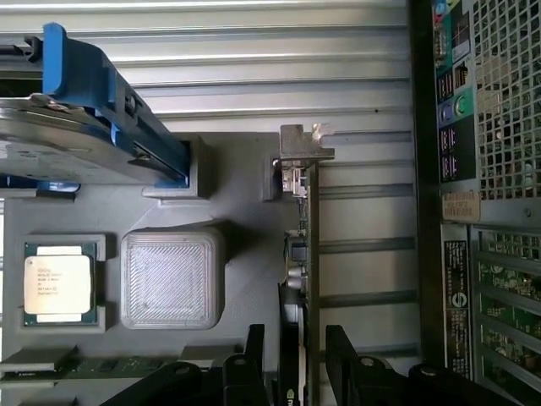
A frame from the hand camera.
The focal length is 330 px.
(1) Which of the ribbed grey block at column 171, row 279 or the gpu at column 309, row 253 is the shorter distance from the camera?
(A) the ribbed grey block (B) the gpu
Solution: A
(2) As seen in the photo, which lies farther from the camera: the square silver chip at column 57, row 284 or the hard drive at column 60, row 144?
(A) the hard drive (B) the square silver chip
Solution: B
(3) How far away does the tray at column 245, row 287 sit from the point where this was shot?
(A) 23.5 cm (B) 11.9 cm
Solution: A
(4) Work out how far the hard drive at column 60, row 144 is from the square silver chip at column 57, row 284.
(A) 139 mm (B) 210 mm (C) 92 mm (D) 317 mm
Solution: A
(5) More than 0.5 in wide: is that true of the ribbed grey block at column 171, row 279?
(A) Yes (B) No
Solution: A
